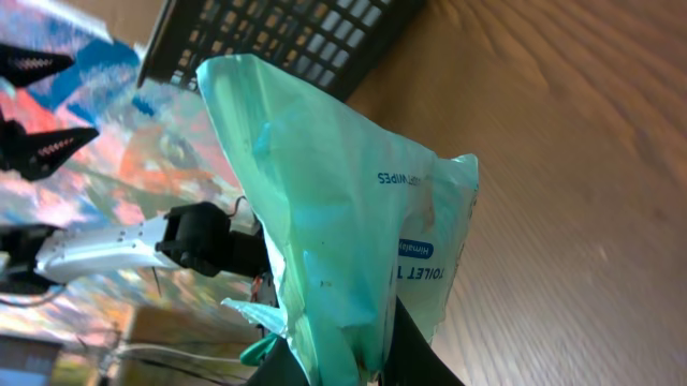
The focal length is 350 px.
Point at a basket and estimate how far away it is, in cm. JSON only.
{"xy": [323, 38], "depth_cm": 46.6}
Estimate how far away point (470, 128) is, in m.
0.33
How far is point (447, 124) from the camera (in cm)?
35.5
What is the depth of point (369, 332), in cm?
6.8
